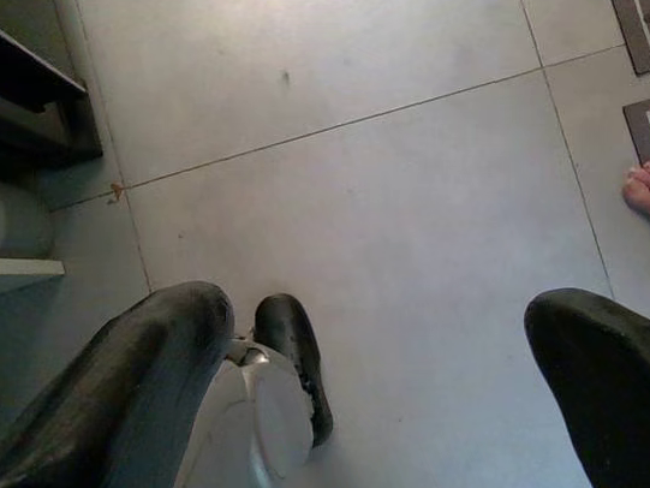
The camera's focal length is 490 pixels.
Can you see whether the point at x=483, y=189 or the point at x=186, y=427 is farther from the camera?
Answer: the point at x=483, y=189
Is the point at x=583, y=40 or the point at x=173, y=404 the nearer one?
Answer: the point at x=173, y=404
distance camera the point at x=258, y=83
Give it in millimetres.
Answer: about 635 mm
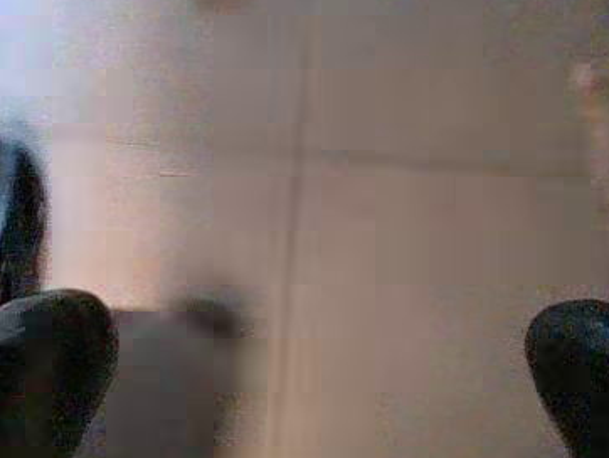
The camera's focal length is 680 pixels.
Can you see whether the point at x=106, y=58 or the point at x=41, y=393 is farther from the camera?
Answer: the point at x=106, y=58
distance camera the point at x=301, y=300
Give it in millimetres.
Answer: about 627 mm
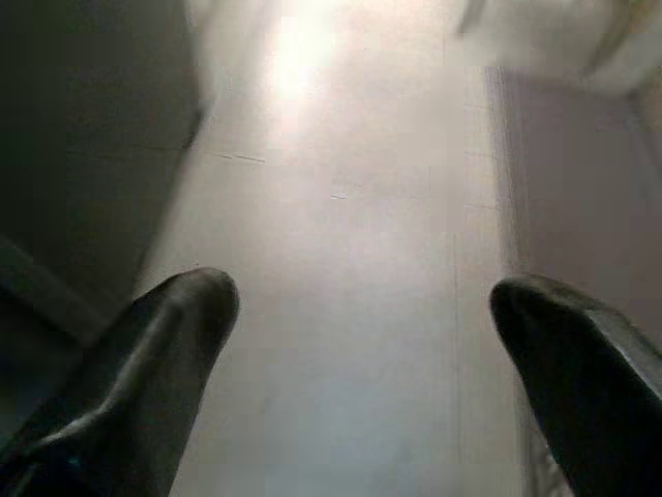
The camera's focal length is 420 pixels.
Can you see whether the point at x=243, y=249 or the point at x=517, y=198 is farther from the camera?
Answer: the point at x=517, y=198
distance camera the point at x=197, y=334
Give it in millimetres.
Answer: about 82 mm
